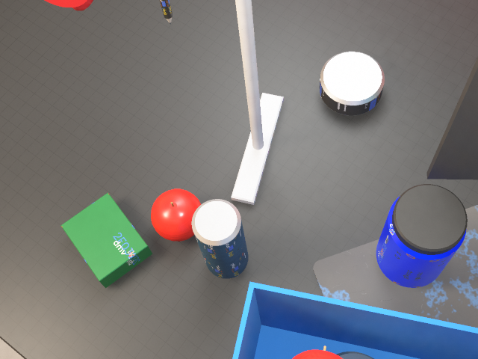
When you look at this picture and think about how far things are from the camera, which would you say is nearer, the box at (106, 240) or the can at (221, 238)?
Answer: The can, I think.
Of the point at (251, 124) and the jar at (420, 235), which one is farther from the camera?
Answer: Farther: the point at (251, 124)
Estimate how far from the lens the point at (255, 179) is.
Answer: It's about 0.844 m away.
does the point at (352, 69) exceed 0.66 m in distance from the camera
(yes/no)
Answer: Yes
